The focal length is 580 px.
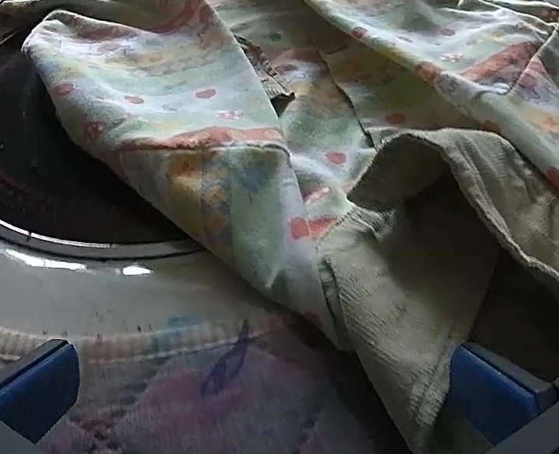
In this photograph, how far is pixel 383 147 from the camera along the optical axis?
189mm

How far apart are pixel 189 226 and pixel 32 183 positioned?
0.085 meters

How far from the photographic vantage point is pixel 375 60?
288 mm

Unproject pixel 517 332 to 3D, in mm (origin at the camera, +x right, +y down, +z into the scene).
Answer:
(81, 36, 184)

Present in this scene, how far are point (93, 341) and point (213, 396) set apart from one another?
4.6 cm

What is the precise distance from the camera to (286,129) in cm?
25.1

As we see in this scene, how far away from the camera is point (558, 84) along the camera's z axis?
0.275 meters

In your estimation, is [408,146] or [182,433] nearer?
[182,433]

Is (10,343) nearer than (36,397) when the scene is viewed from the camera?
No

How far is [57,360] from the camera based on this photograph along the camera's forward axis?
0.122 metres

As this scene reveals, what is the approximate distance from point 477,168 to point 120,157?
13.7cm

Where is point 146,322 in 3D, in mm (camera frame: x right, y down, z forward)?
(-45, 33, 192)

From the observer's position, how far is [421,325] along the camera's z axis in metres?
0.167

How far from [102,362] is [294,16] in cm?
23.4

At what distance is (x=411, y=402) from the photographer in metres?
0.151

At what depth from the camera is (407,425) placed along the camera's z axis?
0.152 m

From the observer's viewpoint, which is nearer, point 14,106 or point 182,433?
point 182,433

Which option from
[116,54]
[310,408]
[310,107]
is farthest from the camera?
[116,54]

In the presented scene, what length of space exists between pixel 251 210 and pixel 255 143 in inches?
1.22

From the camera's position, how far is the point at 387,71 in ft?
0.918

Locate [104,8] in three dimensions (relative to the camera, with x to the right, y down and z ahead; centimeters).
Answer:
(-10.7, -13.4, 32.6)

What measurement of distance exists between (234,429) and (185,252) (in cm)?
7.4

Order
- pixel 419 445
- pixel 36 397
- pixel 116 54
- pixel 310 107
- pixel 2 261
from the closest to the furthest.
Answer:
1. pixel 36 397
2. pixel 419 445
3. pixel 2 261
4. pixel 310 107
5. pixel 116 54
